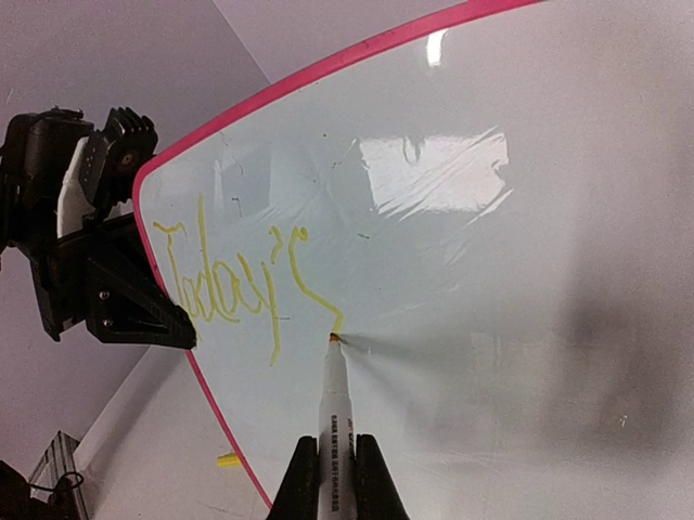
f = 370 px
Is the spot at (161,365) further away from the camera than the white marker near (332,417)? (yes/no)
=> yes
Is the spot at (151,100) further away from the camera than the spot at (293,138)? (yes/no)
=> yes
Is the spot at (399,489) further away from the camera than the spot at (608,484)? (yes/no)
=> yes
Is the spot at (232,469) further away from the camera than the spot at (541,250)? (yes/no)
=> yes
